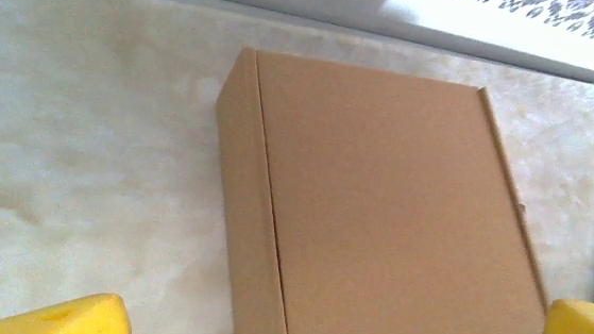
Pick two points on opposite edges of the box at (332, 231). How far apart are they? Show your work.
True size ~ 15.8 cm
Endpoints: (227, 240), (524, 216)
Size in pixels = sqrt((524 - 227)**2 + (240 - 216)**2) = 298 px
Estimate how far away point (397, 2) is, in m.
0.307
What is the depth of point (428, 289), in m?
0.182
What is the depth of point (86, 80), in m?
0.193
